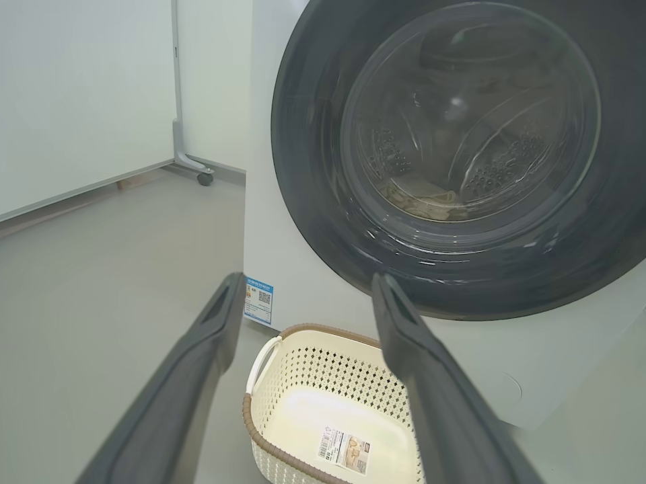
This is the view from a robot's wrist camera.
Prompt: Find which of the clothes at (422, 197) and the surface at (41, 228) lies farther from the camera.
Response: the surface at (41, 228)

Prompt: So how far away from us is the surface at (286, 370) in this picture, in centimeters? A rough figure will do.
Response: about 57 cm

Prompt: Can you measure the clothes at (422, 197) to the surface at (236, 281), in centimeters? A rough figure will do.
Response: about 44 cm

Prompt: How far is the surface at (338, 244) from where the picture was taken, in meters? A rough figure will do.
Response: about 0.50 m

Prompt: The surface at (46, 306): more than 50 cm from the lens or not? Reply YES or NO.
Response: YES

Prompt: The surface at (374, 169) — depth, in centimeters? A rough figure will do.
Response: about 49 cm

